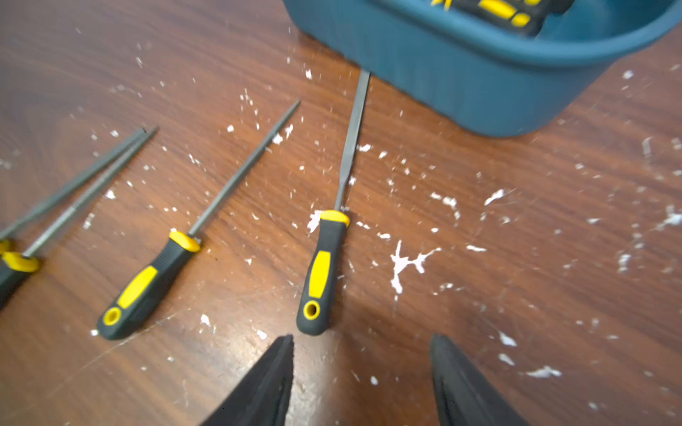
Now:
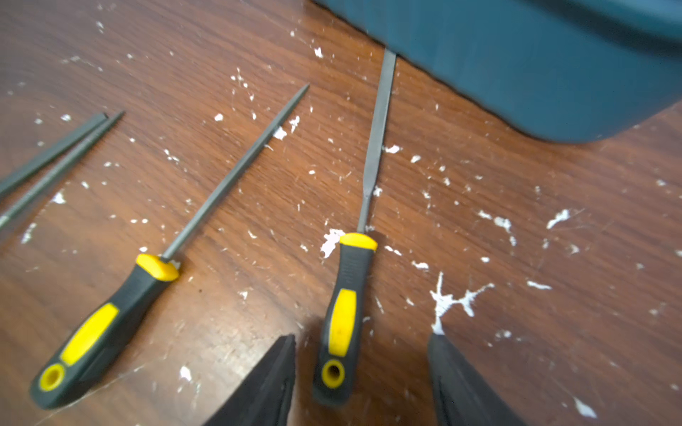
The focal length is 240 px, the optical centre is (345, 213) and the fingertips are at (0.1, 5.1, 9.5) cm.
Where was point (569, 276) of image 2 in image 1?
[500, 241]
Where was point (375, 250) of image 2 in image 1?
[347, 223]
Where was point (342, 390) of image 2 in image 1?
[317, 321]
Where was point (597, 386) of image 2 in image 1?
[518, 322]
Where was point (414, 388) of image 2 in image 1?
[376, 327]
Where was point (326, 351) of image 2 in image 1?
[307, 295]
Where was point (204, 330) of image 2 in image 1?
[219, 288]
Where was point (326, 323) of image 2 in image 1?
[308, 275]
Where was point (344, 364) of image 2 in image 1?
[320, 304]
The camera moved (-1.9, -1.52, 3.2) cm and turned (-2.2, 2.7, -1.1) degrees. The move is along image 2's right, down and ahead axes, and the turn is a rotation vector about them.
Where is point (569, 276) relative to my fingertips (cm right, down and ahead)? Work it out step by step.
Same point in image 1: (500, 241)
Lens distortion: small
With the camera's turn undone = (500, 241) rotated by (2.2, -2.7, 1.1) degrees = (483, 234)
Parallax in x = 483 - 569 = -86 px
Pixels from centre = 483 - 345 = 138 px
Depth = (focal length * move right - pixels from centre * move ahead) / parallax = (240 * (-1.9) - 138 * 3.2) / (-86) = (-456 - 441.6) / (-86) = -897.6 / (-86) = 10.4 cm
Right of the camera = (x - centre x) * depth / focal length = (569 - 345) * 10.4 / 240 = 9.7 cm
Down from the camera = (y - centre y) * depth / focal length = (276 - 213) * 10.4 / 240 = 2.7 cm
Offset = (right, down, depth) - fingertips = (9.7, 2.7, 10.4) - (0.1, 5.1, 9.5) = (9.6, -2.4, 0.9) cm
Is that point where the fingertips would close? no
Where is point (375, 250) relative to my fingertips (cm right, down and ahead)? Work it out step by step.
Same point in image 1: (347, 223)
Lens distortion: small
With the camera's turn undone = (347, 223) rotated by (2.2, -2.7, 1.1) degrees = (336, 214)
Parallax in x = 336 - 375 = -39 px
Pixels from centre = 336 - 345 = -9 px
Depth = (focal length * move right - pixels from centre * move ahead) / parallax = (240 * (-1.9) - (-9) * 3.2) / (-39) = (-456 - (-28.8)) / (-39) = -427.2 / (-39) = 11.0 cm
Right of the camera = (x - centre x) * depth / focal length = (375 - 345) * 11.0 / 240 = 1.4 cm
Down from the camera = (y - centre y) * depth / focal length = (250 - 213) * 11.0 / 240 = 1.7 cm
Offset = (right, down, depth) - fingertips = (1.4, 1.7, 11.0) - (0.1, 5.1, 9.5) = (1.3, -3.4, 1.5) cm
Is that point where the fingertips would close? no
